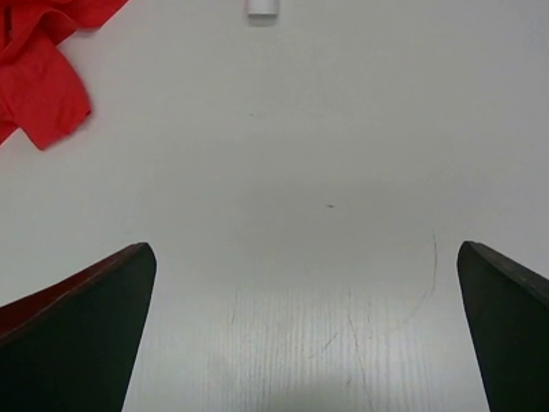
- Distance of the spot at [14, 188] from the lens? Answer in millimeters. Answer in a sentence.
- The camera sees the spot at [14, 188] at a depth of 481 mm.
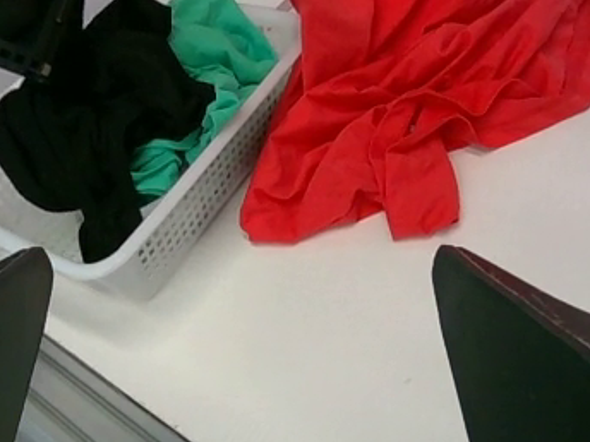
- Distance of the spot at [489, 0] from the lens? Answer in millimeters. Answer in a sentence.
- The camera sees the spot at [489, 0] at a depth of 676 mm.
